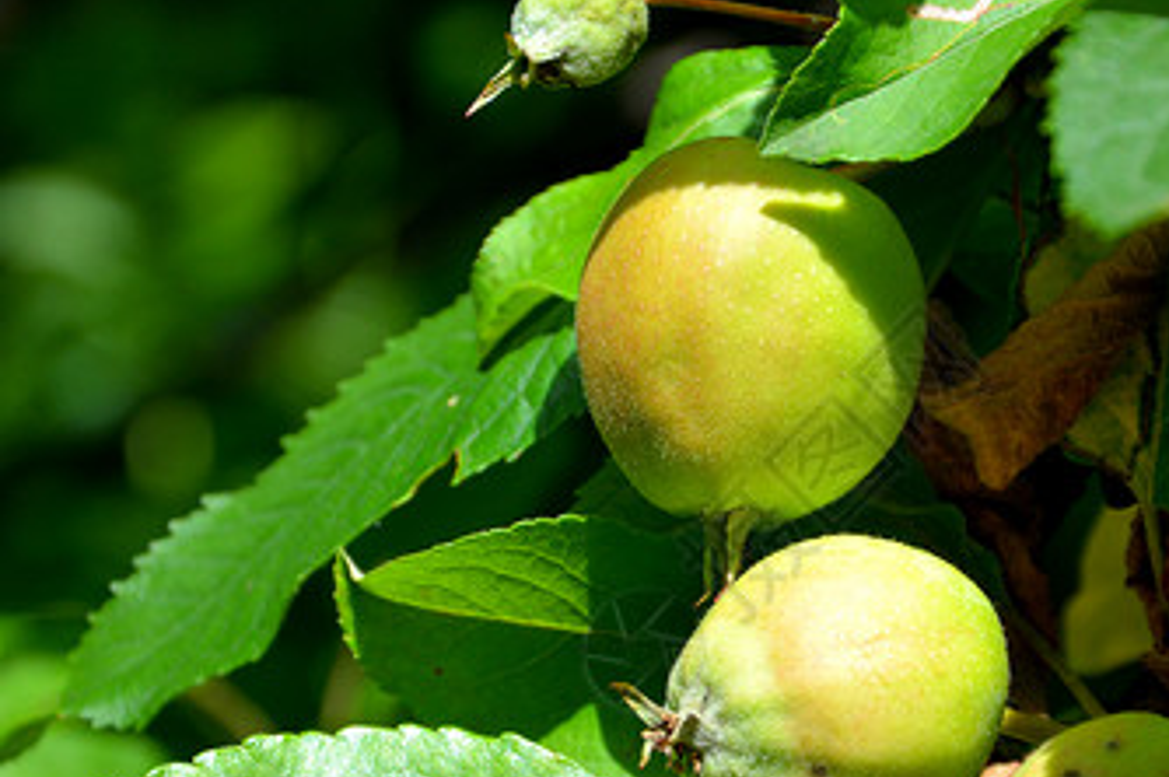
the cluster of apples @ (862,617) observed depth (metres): 0.311
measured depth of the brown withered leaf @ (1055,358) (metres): 0.349
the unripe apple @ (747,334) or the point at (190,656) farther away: point at (190,656)
